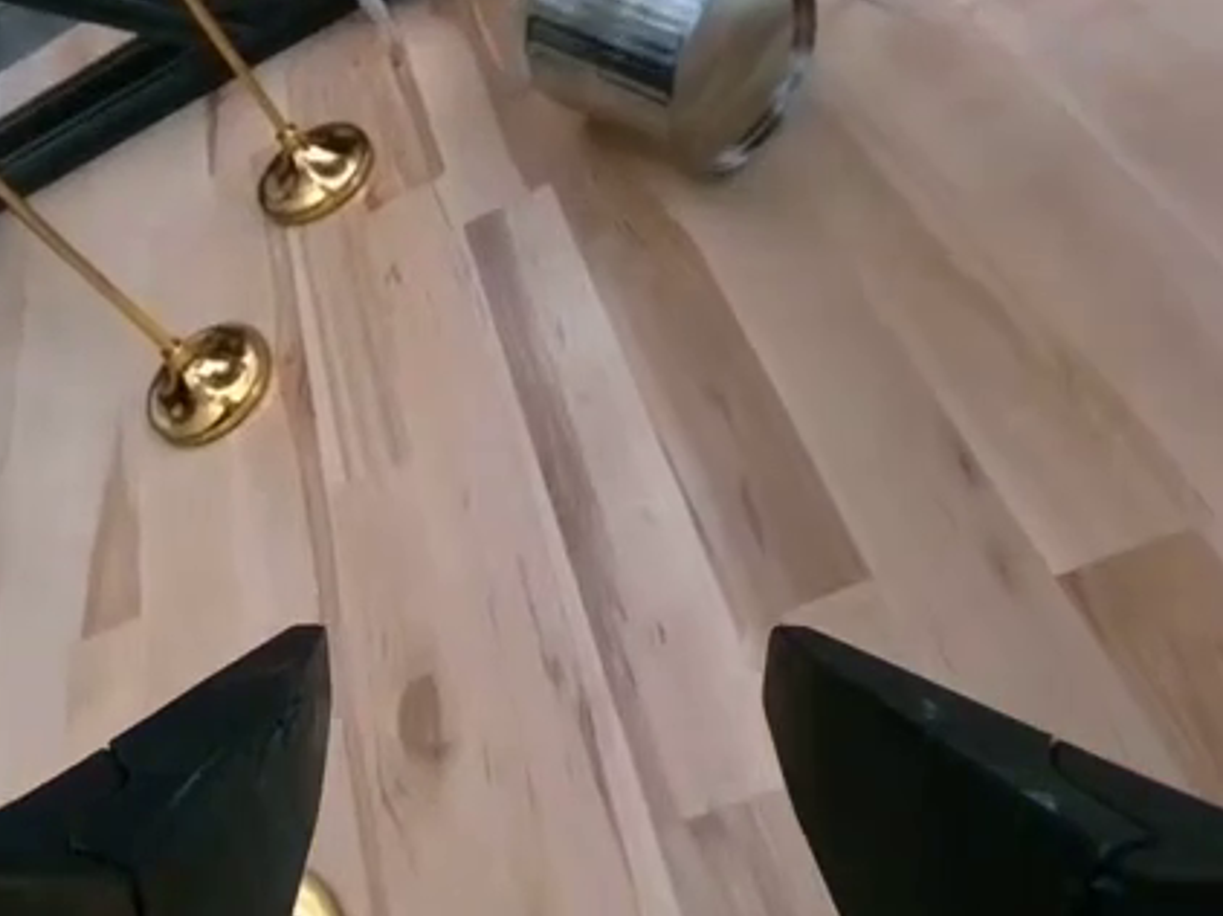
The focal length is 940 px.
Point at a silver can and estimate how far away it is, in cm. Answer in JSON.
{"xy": [673, 53], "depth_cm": 34.2}
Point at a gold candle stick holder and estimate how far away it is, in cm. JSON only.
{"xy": [210, 384], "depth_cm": 43.5}
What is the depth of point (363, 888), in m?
0.301
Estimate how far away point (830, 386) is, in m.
0.320
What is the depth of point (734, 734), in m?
0.278
